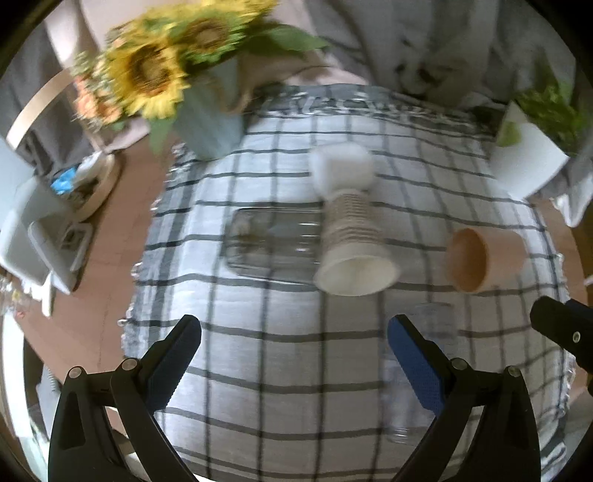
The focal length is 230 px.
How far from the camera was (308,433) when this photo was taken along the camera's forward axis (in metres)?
0.171

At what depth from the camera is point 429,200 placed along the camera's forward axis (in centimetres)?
26.5

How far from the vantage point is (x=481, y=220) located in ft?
0.790

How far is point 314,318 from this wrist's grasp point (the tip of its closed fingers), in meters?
0.100

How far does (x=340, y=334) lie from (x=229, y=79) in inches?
11.99

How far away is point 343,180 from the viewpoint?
0.247 metres

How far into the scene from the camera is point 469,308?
199 millimetres

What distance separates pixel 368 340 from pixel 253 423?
5.75 inches

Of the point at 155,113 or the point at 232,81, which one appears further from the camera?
the point at 232,81

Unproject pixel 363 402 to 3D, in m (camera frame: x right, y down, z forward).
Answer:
(0.065, 0.147, 0.181)

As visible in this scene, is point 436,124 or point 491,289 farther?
point 436,124

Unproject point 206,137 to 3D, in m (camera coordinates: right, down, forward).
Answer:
(-0.118, -0.148, 0.254)

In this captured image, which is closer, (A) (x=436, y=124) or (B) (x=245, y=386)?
(B) (x=245, y=386)

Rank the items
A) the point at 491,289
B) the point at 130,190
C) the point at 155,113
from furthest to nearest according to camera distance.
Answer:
the point at 130,190
the point at 491,289
the point at 155,113

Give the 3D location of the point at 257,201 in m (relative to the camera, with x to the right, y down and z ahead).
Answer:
(-0.048, -0.060, 0.268)

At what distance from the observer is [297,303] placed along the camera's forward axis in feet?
0.761

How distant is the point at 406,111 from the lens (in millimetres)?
348

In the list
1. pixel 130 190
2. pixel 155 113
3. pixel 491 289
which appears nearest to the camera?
pixel 155 113

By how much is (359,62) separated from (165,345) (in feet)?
1.428

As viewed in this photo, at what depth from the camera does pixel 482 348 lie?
17.6 cm

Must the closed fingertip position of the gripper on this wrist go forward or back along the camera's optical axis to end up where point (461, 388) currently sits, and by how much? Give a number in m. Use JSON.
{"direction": "back", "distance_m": 0.082}

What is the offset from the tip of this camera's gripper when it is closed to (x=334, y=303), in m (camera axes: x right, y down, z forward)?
(0.038, 0.018, 0.098)

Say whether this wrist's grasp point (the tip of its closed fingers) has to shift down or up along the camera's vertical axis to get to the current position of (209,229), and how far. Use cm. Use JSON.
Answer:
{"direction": "up", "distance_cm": 6.2}

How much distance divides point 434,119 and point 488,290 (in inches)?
13.52

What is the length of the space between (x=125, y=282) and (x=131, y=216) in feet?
0.362

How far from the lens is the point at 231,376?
200 mm

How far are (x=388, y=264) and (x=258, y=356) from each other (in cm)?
15.1
